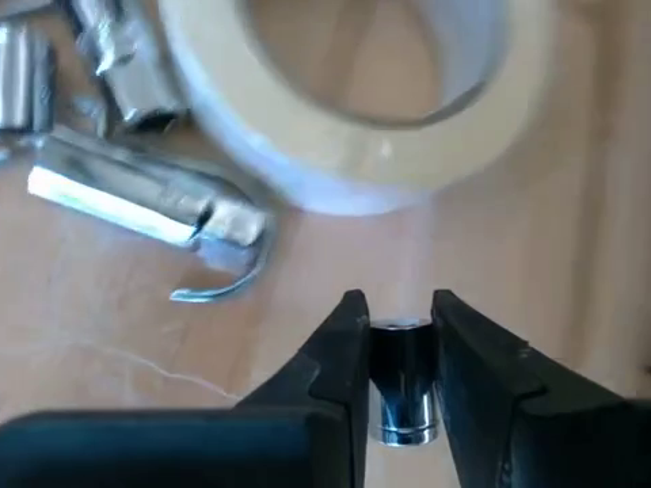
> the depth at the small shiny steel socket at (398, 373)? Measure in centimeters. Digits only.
9.0
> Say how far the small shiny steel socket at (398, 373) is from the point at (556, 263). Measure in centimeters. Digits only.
11.2
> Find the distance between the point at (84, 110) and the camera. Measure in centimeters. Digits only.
12.7
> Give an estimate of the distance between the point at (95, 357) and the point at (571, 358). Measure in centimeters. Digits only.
16.5
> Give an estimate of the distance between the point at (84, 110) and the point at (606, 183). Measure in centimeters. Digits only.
19.6
